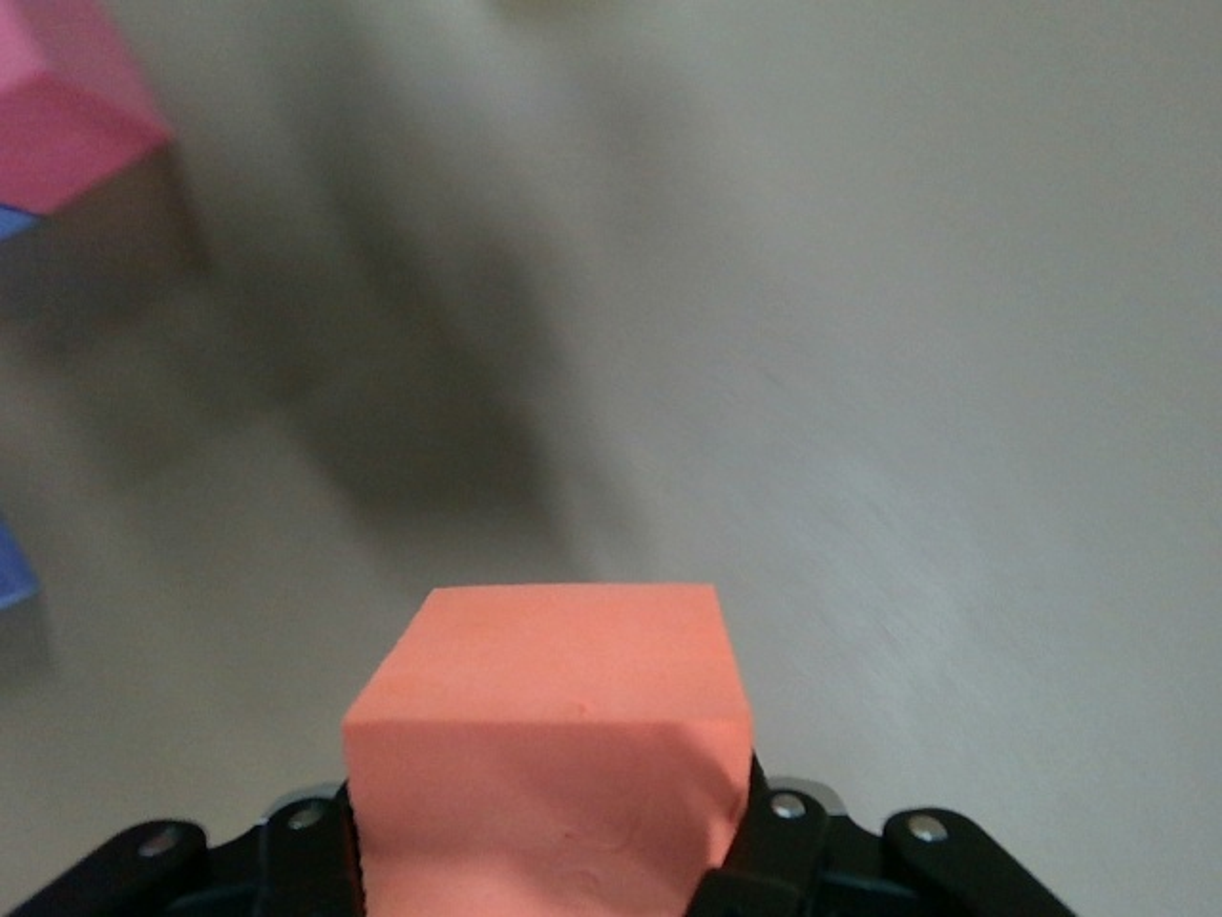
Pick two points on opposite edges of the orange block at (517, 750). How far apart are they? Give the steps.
Physical span ~ 6.0 cm
Edge pixels: (346, 750), (751, 750)
Apparent span = 751 - 346 = 405 px
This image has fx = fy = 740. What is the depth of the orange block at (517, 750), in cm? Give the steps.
Distance = focal length * physical span / apparent span = 740 * 6.0 / 405 = 11.0 cm
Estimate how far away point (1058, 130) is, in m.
0.256
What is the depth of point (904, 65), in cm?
25.7
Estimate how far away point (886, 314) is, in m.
0.266
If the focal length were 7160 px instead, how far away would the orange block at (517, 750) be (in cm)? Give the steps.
Distance = focal length * physical span / apparent span = 7160 * 6.0 / 405 = 106.1 cm
